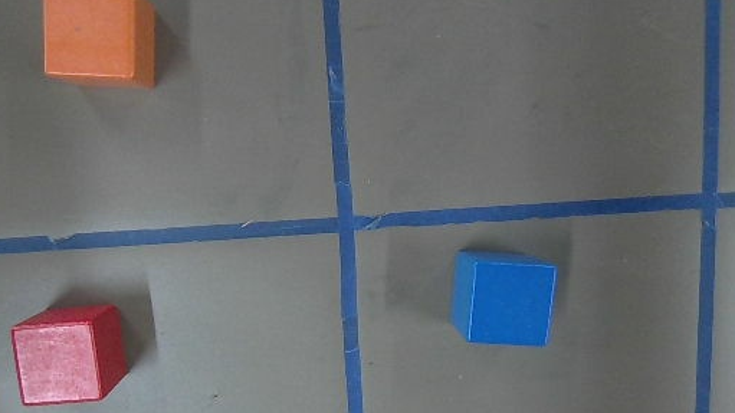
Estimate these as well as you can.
Q1. For my lab report, what is the width of the red block near [71, 359]?
A1. 62 mm

